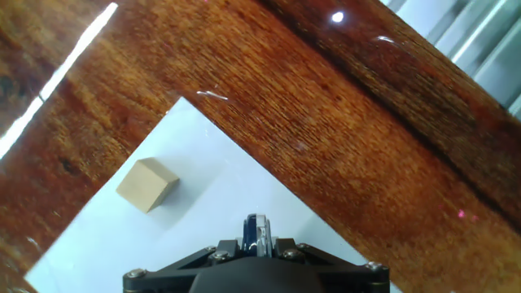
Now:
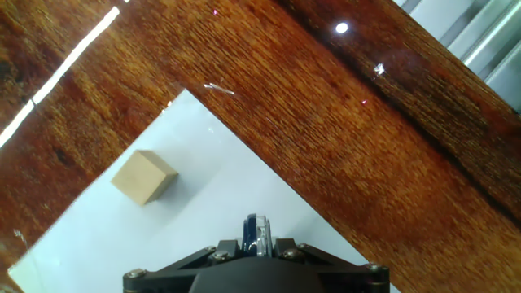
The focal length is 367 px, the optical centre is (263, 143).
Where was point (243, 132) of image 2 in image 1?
[239, 136]
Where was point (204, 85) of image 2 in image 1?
[199, 92]
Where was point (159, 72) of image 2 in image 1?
[156, 80]
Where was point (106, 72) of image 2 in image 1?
[104, 84]
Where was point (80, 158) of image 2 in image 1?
[85, 167]
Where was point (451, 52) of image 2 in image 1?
[438, 50]
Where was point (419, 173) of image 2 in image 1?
[410, 171]
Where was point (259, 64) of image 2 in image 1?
[251, 70]
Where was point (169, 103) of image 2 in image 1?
[167, 111]
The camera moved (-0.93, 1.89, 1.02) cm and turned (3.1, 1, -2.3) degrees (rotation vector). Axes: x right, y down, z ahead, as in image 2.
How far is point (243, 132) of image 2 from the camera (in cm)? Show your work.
In image 1: (239, 136)
Lens distortion: small
Without the rotation = (239, 136) rotated by (-3.1, -1, 2.3) degrees = (232, 155)
Disparity in y = 155 - 132 = 23 px
Pixels from centre = 155 - 143 = 12 px
Depth = (focal length × move down - pixels from centre × move ahead) / disparity = (367 × 1.89 - 12 × 1.02) / 23 = (693.63 - 12.24) / 23 = 681.39 / 23 = 29.6 cm
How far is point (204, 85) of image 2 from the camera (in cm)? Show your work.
In image 1: (199, 92)
Lens distortion: small
Without the rotation = (199, 92) rotated by (-3.1, -1, 2.3) degrees = (194, 109)
Disparity in y = 109 - 85 = 24 px
Pixels from centre = 109 - 143 = -34 px
Depth = (focal length × move down - pixels from centre × move ahead) / disparity = (367 × 1.89 - (-34) × 1.02) / 24 = (693.63 - (-34.68)) / 24 = 728.31 / 24 = 30.3 cm
